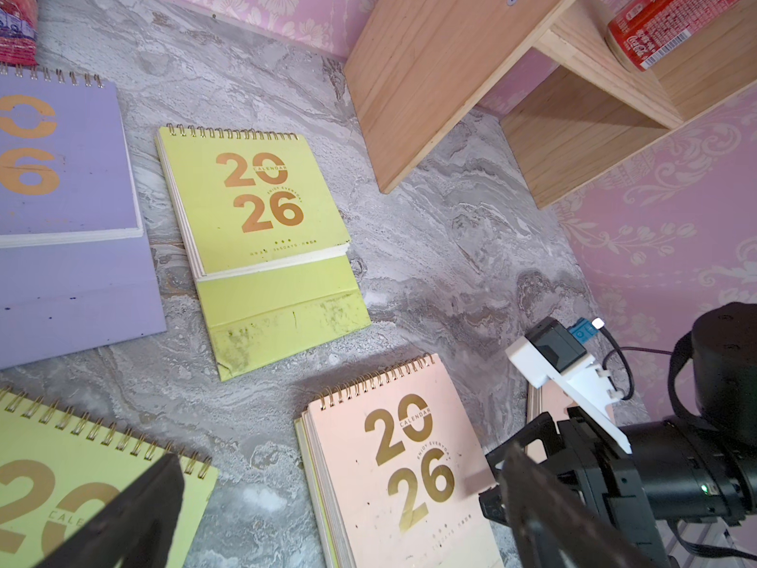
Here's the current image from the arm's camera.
Counting only the direction the gripper points, the yellow-green calendar at (5, 470) is ahead of the jaw tips by 48 mm.
To point right at the lilac calendar at (7, 169), the image-frame shift for the gripper is up.
Aiming the tool tip at the yellow-green calendar at (5, 470) without moving forward requires 179 mm to the left and 72 mm down.
In the pointing direction, the distance still to close between the jaws and the lilac calendar at (7, 169) is 166 mm.
To bring the tool in line with the lilac calendar at (7, 169), nudge it left.
